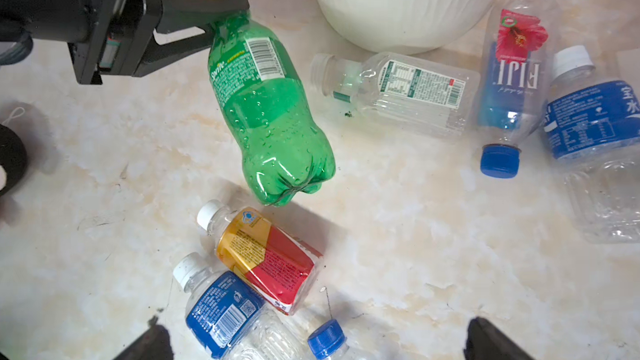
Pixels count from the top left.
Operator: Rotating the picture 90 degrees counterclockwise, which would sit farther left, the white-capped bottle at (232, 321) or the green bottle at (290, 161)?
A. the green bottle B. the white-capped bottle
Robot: A. the green bottle
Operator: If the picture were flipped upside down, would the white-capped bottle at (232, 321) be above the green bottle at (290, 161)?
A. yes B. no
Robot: A. yes
